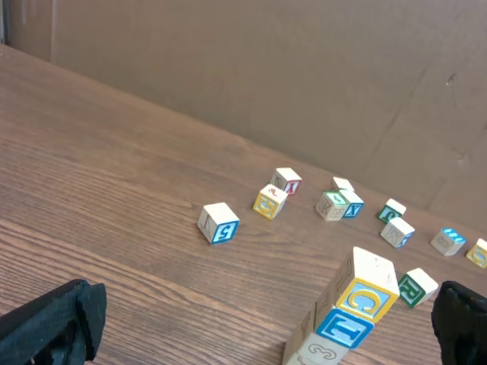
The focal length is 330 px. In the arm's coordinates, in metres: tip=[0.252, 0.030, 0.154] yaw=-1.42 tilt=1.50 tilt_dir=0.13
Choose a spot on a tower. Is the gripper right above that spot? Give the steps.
Tower: at (358, 305)
Going straight down, the gripper lands: below the image
Offset right in the image ≈ 0.093 m
Offset up in the image ≈ 0.075 m
Image right, in the arm's axes = (cos(yaw), sin(yaw)) = (cos(-1.42), sin(-1.42)) = (0.150, -0.989)
Image up, in the arm's axes = (-sin(yaw), cos(yaw)) = (0.989, 0.150)
Move = offset right · image right + offset up · image up = 0.093 · (0.150, -0.989) + 0.075 · (0.989, 0.150) = (0.088, -0.081) m
Target = tip + move = (0.252, 0.030) + (0.088, -0.081) = (0.340, -0.051) m
Distance to move = √(0.088² + (-0.081)²) = 0.120 m
Lined up (within 0.02 m)? 0.120 ≥ 0.02, so no
